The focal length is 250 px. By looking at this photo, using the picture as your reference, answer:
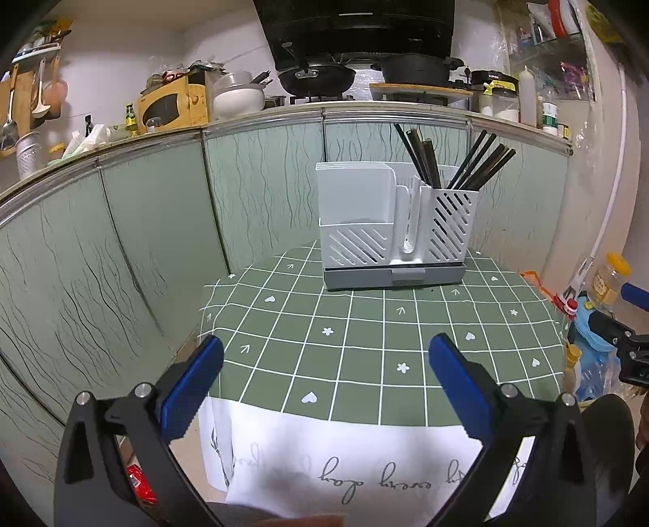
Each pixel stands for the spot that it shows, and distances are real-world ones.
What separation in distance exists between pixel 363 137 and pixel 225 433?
2.506 feet

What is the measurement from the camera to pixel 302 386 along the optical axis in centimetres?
24.8

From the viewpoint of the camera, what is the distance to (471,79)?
2.437 feet

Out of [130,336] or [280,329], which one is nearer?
[280,329]

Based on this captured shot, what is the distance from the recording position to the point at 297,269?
0.448m

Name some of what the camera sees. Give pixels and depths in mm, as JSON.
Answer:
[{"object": "green checked tablecloth", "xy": [365, 337], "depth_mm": 306}, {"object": "white utensil holder", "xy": [396, 227], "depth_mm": 344}]

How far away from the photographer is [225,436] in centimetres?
20.2

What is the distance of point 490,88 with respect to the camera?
64.3cm

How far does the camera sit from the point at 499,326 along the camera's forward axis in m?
0.292

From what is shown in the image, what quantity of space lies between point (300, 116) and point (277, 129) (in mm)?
86

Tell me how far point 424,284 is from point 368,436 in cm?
25.5

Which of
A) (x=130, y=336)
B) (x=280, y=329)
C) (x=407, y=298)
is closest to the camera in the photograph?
(x=280, y=329)

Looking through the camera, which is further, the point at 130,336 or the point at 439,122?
the point at 439,122

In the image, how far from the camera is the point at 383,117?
0.621 meters

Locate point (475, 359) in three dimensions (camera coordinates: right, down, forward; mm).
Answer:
(185, 111, 253)

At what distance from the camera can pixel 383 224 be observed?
0.335 meters

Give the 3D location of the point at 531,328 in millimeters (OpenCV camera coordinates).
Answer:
(314, 89, 275)

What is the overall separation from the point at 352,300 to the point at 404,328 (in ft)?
0.299
